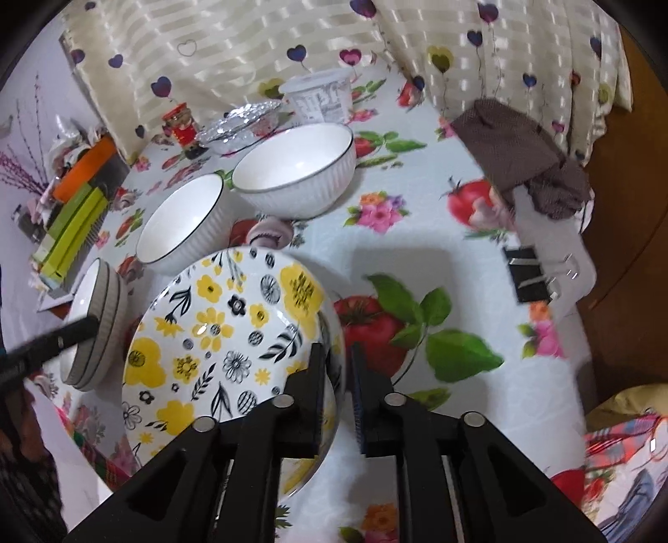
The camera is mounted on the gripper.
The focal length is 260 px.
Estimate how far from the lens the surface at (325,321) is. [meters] 0.125
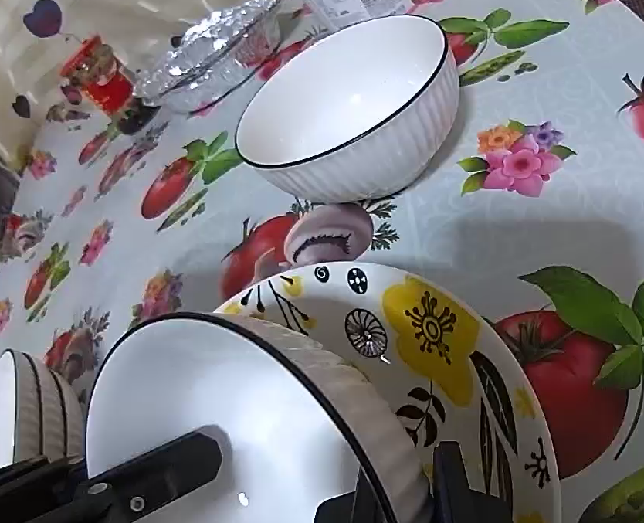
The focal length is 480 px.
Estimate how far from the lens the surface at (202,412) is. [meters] 0.156
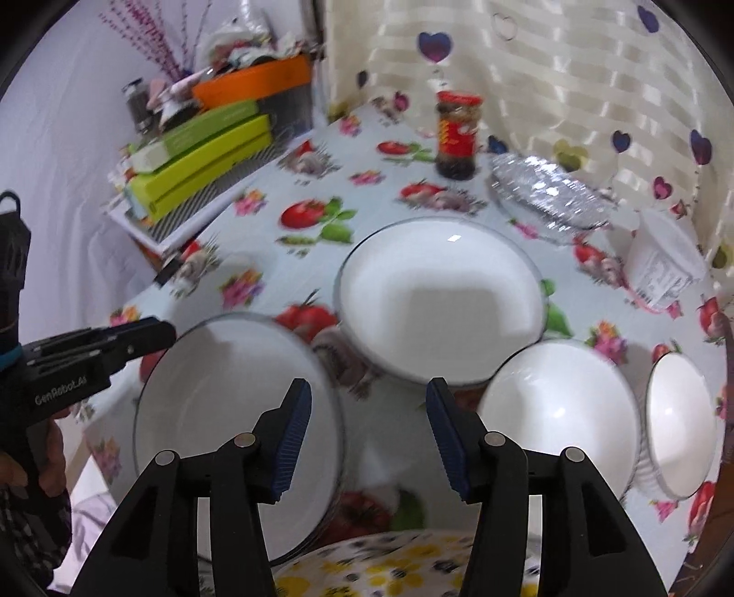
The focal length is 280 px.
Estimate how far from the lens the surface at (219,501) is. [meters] 0.051
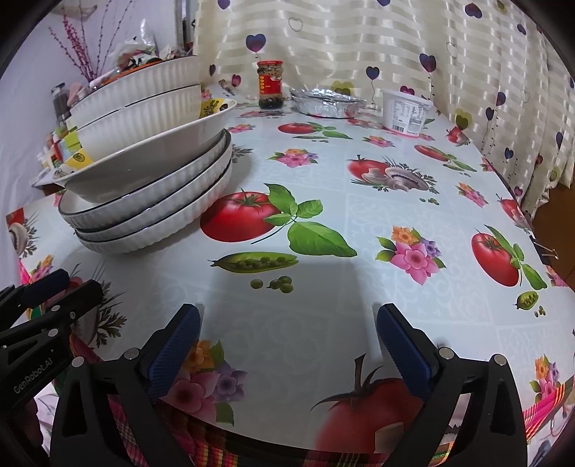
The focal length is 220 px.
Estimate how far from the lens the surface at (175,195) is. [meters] 0.127
